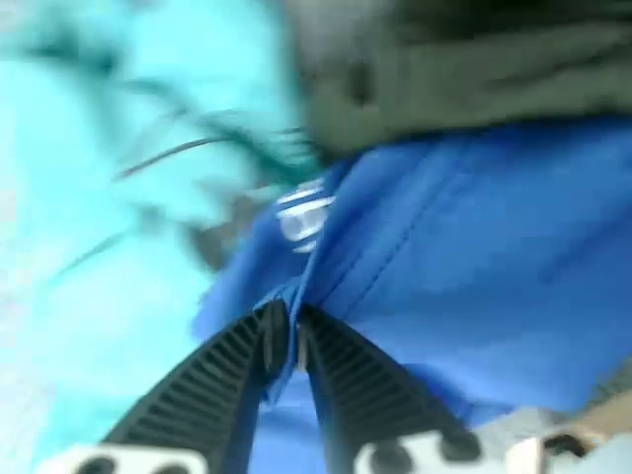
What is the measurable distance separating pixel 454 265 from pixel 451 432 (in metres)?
0.08

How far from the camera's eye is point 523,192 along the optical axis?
0.15m

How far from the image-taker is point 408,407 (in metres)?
0.09

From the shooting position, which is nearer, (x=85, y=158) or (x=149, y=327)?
(x=85, y=158)

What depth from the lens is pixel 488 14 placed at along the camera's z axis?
16.4cm

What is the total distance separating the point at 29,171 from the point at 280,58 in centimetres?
11.0

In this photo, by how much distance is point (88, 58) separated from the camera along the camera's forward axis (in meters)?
0.18

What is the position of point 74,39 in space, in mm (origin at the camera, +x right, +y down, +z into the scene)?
(-98, -81, 182)

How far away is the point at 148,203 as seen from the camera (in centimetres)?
18.1

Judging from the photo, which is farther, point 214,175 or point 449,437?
point 214,175

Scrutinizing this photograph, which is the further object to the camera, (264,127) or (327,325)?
(264,127)

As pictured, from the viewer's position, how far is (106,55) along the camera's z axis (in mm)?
189

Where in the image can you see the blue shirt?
[474,268]

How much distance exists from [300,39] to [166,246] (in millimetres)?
107

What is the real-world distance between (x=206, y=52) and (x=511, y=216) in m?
0.13

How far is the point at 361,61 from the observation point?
0.624 feet

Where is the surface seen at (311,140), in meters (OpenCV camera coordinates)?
(-0.001, -0.042, 0.190)

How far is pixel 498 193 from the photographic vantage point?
0.15 meters
